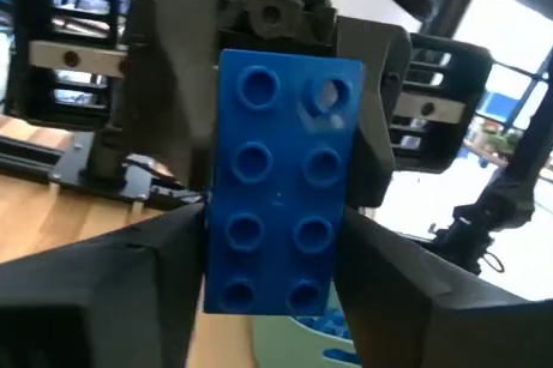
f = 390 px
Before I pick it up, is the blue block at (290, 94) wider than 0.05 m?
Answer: No
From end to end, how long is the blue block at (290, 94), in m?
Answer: 0.061
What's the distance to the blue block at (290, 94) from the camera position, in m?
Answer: 0.087
